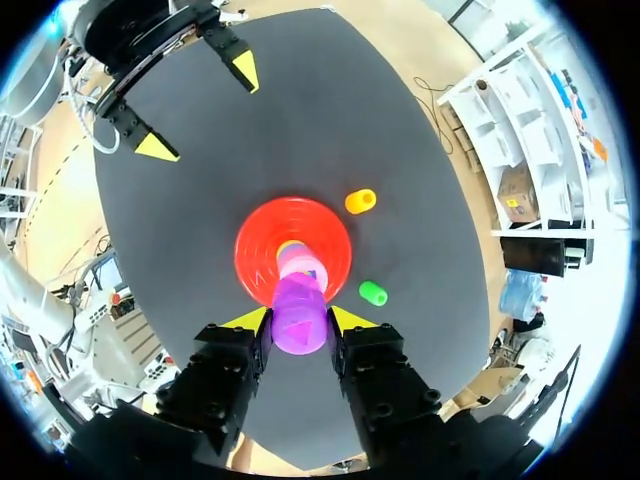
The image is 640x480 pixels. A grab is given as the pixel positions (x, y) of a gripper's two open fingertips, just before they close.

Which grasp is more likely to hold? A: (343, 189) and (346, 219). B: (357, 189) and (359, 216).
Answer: B

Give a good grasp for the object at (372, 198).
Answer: [[353, 186], [363, 218]]

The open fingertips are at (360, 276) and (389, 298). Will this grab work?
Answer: Yes

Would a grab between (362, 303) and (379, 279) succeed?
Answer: Yes

